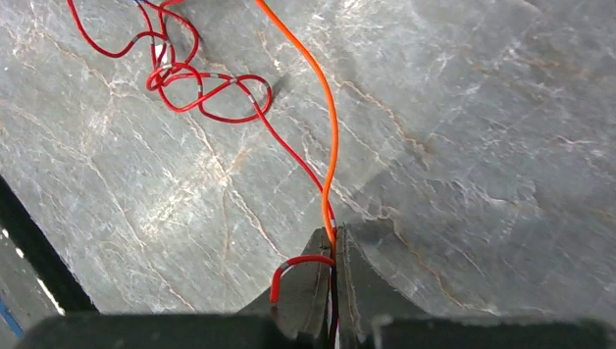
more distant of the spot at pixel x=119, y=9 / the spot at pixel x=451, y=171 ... The spot at pixel x=119, y=9.
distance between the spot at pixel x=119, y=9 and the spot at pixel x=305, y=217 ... 11.5 cm.
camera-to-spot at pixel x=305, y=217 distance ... 16.2 cm.
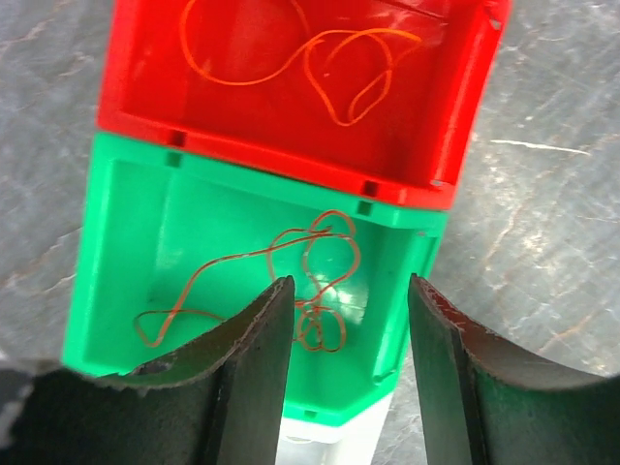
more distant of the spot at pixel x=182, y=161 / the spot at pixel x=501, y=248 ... The spot at pixel x=501, y=248.
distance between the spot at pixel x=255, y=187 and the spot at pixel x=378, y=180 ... 5.7 cm.
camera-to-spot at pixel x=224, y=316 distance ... 29.1 cm.
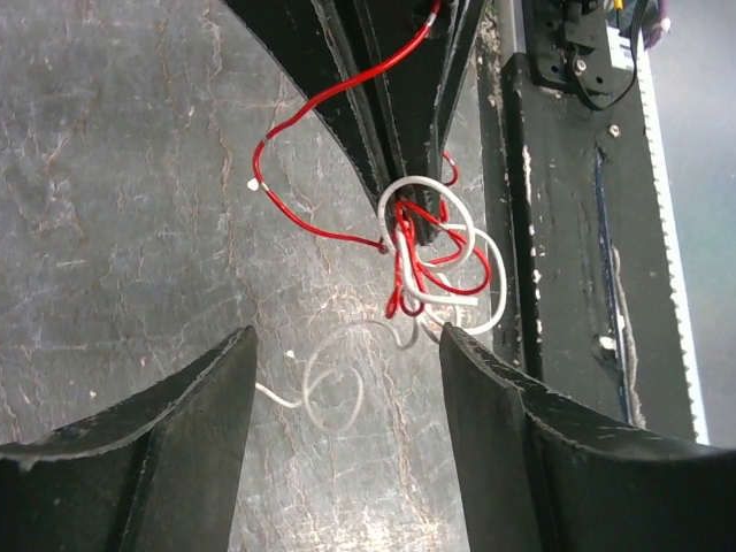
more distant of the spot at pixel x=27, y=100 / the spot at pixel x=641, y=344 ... The spot at pixel x=641, y=344.
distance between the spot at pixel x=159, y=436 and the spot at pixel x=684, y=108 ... 47.6 cm.
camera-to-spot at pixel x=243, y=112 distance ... 29.1 cm.
